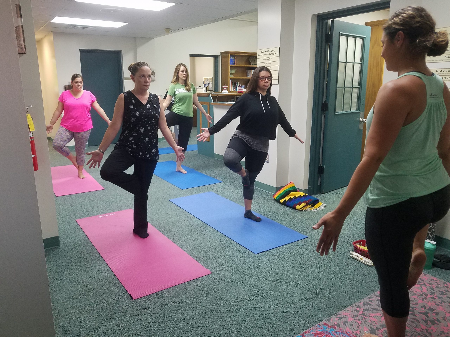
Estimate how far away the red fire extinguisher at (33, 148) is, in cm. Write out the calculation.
Opposite edges: (30, 131), (36, 170)
True size: about 28.9 cm
Size in the image = sqrt((36 - 30)^2 + (170 - 131)^2) = 39 px
Focal length: about 340 px
Depth = focal length * true size / size in the image = 340 * 28.9 / 39 = 251.9 cm
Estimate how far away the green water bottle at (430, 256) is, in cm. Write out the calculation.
Opposite edges: (430, 240), (429, 269)
True size: about 20.5 cm
Size in the image = sqrt((430 - 429)^2 + (269 - 240)^2) = 29 px
Depth = focal length * true size / size in the image = 340 * 20.5 / 29 = 240.3 cm
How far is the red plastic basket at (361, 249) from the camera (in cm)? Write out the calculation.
Opposite edges: (363, 239), (368, 258)
True size: about 15.4 cm
Size in the image = sqrt((368 - 363)^2 + (258 - 239)^2) = 20 px
Depth = focal length * true size / size in the image = 340 * 15.4 / 20 = 261.8 cm
